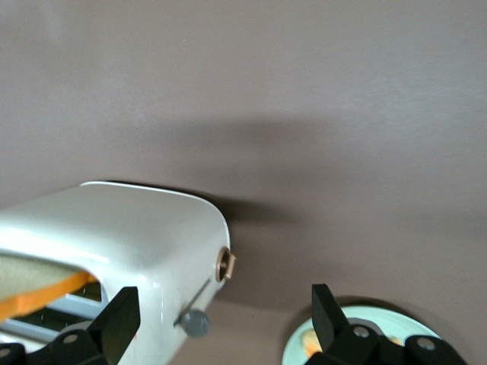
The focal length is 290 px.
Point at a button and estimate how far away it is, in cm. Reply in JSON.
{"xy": [195, 322], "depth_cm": 23.4}
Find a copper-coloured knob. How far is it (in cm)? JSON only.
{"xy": [226, 265], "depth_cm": 33.5}
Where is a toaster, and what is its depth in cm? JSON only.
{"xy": [145, 243], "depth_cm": 24.1}
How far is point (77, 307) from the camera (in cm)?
24.9
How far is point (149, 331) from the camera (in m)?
0.227
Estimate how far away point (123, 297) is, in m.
0.126
